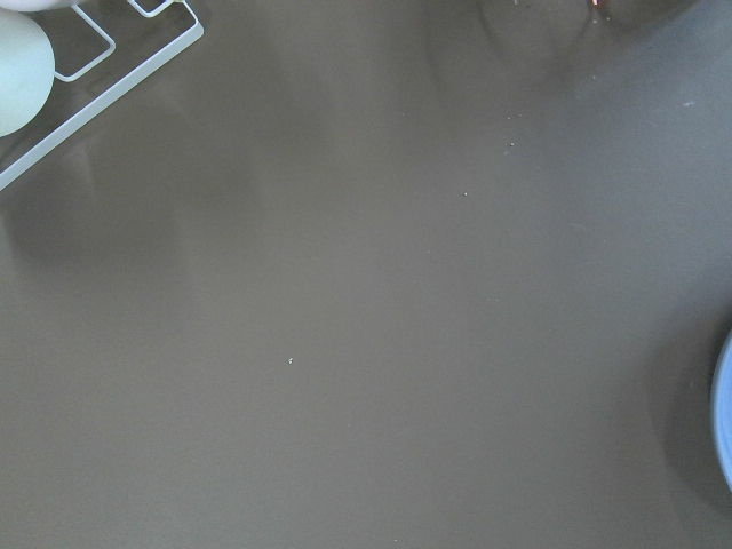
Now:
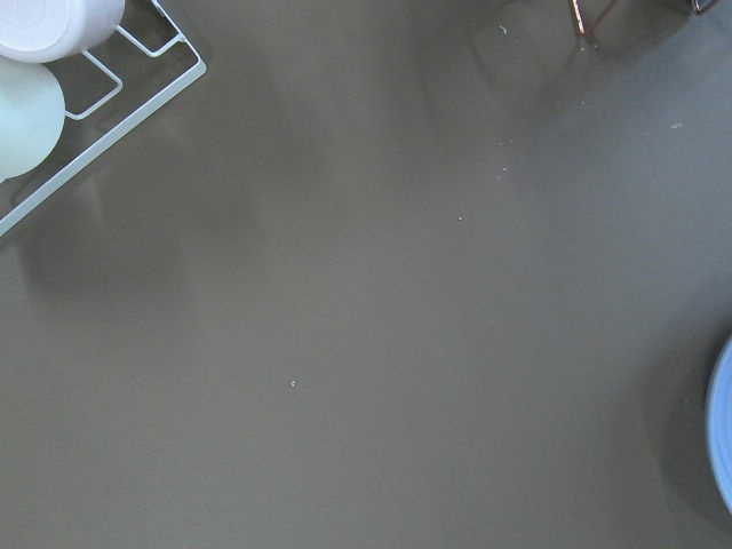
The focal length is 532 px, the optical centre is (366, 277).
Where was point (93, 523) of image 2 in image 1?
[80, 502]
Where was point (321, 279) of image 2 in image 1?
[321, 254]
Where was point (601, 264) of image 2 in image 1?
[608, 244]
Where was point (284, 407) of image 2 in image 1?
[280, 385]
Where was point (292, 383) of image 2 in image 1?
[289, 361]
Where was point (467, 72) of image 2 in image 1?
[475, 42]
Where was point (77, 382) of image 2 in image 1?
[64, 356]
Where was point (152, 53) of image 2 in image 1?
[147, 13]
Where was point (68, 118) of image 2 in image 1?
[57, 79]
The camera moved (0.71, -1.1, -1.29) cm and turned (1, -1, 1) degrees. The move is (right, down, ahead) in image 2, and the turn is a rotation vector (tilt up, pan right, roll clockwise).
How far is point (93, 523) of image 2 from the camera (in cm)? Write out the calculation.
Same point in image 1: (80, 502)
Lens distortion: small
Corrected for the turn = (80, 502) rotated by (-1, 1, -1) degrees = (94, 516)
Parallax in y = 516 - 523 = -7 px, too small to triangulate
Estimated depth ≈ 38.4 cm
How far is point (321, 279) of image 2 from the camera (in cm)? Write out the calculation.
Same point in image 1: (321, 254)
Lens distortion: small
Corrected for the turn = (321, 254) rotated by (-1, 1, -1) degrees = (330, 264)
Parallax in y = 264 - 279 = -15 px
Pixels from centre = 264 - 277 = -13 px
Depth = (focal length · move down - pixels from centre · move ahead) / parallax = (532 · (-1.1) - (-13) · (-1.29)) / (-15) = (-585.2 - 16.77) / (-15) = -601.97 / (-15) = 40.1 cm
